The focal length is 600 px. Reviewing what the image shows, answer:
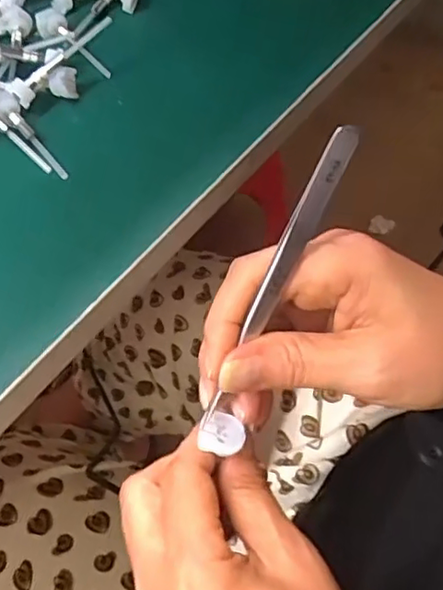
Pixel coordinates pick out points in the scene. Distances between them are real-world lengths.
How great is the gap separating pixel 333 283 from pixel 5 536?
33.6 centimetres

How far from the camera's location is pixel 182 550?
21.7 centimetres

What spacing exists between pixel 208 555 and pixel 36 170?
0.198 metres

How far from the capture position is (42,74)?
1.022ft

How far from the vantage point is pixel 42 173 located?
0.302 meters

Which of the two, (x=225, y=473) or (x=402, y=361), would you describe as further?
(x=225, y=473)

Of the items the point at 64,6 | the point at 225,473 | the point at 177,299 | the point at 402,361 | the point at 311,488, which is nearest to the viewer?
the point at 402,361

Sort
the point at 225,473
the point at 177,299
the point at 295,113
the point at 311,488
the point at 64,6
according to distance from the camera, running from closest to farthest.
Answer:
the point at 225,473
the point at 295,113
the point at 64,6
the point at 311,488
the point at 177,299

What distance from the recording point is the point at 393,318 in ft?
0.762

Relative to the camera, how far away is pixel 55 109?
0.325 meters

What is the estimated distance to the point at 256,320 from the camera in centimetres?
23.7

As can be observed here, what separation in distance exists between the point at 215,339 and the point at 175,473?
0.055m

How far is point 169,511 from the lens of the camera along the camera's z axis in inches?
9.22

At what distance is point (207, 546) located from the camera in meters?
0.220

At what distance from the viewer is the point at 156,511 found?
0.247 m

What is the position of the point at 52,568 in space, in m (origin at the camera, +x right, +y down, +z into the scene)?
(-0.113, 0.179, 0.417)

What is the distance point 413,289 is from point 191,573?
0.129m

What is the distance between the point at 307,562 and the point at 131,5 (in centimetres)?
32.4

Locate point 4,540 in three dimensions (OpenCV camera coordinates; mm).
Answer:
(-154, 172, 440)

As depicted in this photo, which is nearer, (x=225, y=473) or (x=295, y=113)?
(x=225, y=473)

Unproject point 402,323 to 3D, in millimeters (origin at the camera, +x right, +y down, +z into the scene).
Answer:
(67, 10, 230)

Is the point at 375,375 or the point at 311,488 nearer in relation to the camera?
the point at 375,375

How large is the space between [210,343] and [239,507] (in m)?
0.068
